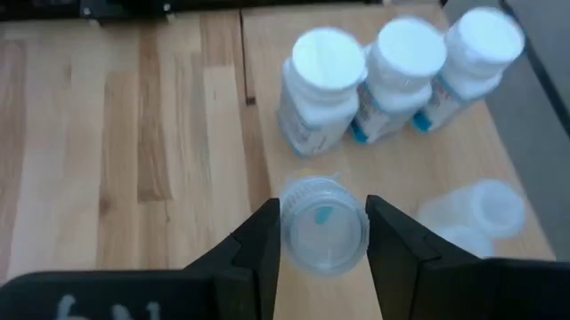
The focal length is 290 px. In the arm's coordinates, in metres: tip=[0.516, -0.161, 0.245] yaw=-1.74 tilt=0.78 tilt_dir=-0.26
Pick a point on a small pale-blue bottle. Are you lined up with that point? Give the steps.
Small pale-blue bottle: pixel (322, 225)
Spot straight below the gripper: (315, 211)
Offset right in the picture ~ 0.000 m
Offset up in the picture ~ -0.007 m
Picture right, in the arm's axes = (cos(yaw), sin(yaw)) = (cos(-1.74), sin(-1.74)) = (-0.168, -0.986)
Picture up, in the arm's axes = (-sin(yaw), cos(yaw)) = (0.986, -0.168)
Move = offset right * picture right + offset up * picture up = 0.000 * (-0.168, -0.986) + (-0.007) * (0.986, -0.168) = (-0.007, 0.001) m
Target = tip + move = (0.516, -0.161) + (-0.007, 0.001) = (0.509, -0.160) m
Length of the move = sqrt((-0.007)**2 + 0.001**2) = 0.007 m
Lined up (within 0.02 m)? 0.007 < 0.02, so yes
